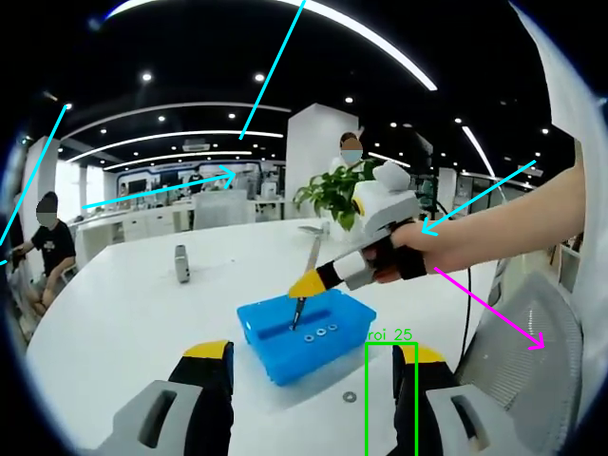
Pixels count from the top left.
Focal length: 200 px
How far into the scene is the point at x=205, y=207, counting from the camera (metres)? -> about 1.47 m
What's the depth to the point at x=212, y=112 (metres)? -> about 3.01 m
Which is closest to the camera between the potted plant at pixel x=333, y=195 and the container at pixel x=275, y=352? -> the container
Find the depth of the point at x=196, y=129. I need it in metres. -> about 3.48 m
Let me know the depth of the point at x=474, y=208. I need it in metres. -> about 4.06 m
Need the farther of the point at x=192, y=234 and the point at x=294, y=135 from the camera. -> the point at x=294, y=135
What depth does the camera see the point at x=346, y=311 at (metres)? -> about 0.32 m
